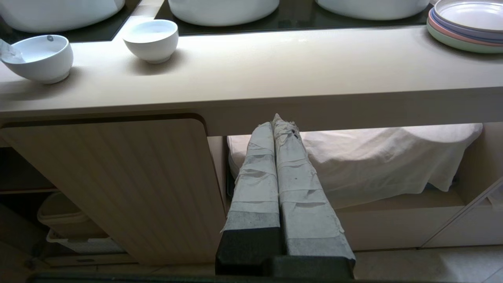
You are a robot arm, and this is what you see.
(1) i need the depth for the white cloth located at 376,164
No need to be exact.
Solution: 75 cm
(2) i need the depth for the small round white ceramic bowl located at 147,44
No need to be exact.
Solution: 48 cm
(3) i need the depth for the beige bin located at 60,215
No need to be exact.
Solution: 87 cm
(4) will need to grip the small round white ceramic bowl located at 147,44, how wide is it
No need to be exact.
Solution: 10 cm
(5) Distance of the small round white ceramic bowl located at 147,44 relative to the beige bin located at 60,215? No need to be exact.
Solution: 75 cm
